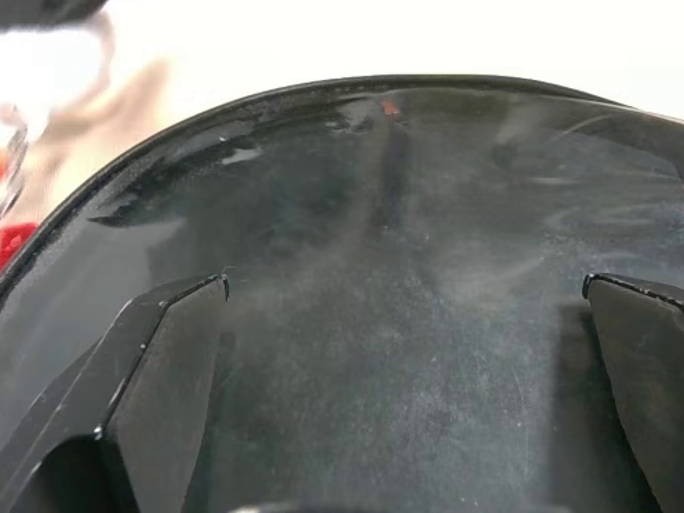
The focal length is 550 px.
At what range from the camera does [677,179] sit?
0.380ft

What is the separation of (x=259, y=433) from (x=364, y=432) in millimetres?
18

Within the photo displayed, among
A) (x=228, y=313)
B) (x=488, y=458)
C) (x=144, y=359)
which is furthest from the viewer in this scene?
(x=228, y=313)

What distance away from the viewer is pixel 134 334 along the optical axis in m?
0.07

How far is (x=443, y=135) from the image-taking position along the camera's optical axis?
13.8 centimetres

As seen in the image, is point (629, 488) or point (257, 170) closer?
point (629, 488)

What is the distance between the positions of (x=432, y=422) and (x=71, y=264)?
0.284 feet

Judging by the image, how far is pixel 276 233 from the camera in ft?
0.42

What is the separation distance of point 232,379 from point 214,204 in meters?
0.05

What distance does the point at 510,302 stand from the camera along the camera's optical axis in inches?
4.24

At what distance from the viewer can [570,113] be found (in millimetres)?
133

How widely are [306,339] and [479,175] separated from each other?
58 millimetres

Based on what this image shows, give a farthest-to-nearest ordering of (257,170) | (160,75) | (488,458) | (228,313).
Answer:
(160,75) > (257,170) > (228,313) > (488,458)

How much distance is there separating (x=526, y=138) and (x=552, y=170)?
0.038ft

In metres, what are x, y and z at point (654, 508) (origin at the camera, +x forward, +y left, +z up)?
(0.078, -0.046, -0.037)

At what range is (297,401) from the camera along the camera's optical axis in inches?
3.94

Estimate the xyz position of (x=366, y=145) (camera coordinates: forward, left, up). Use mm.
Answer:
(140, -6, 29)

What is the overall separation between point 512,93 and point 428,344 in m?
0.07

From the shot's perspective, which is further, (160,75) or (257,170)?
(160,75)

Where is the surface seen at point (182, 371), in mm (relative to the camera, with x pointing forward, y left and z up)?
(80, 23, -17)

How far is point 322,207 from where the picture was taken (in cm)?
13.1

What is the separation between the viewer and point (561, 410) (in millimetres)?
94

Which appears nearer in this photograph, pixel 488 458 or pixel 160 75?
pixel 488 458
